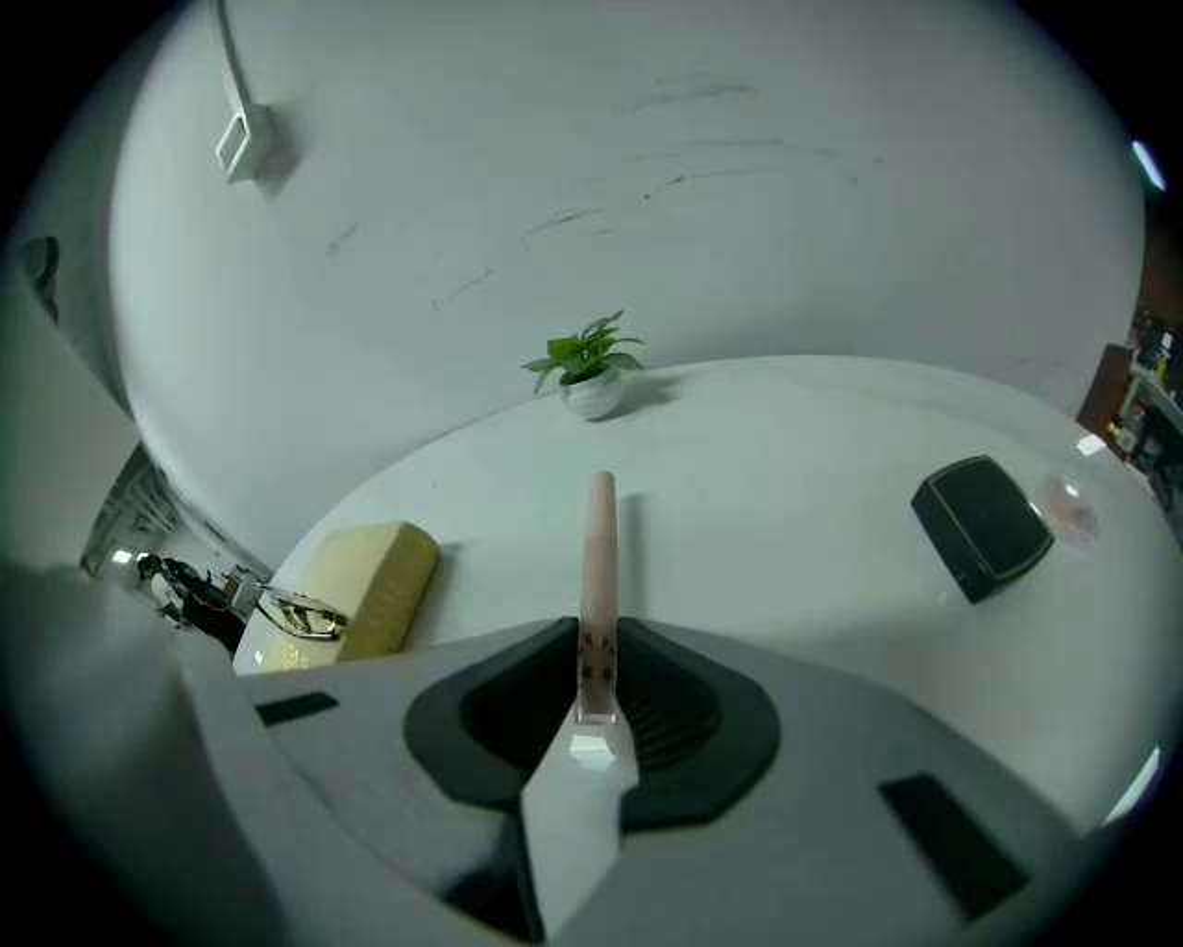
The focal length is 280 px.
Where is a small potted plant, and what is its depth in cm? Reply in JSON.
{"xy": [588, 383], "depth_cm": 23.3}
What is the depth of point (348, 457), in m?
0.476
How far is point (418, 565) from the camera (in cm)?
17.7
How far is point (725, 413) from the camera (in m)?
0.208
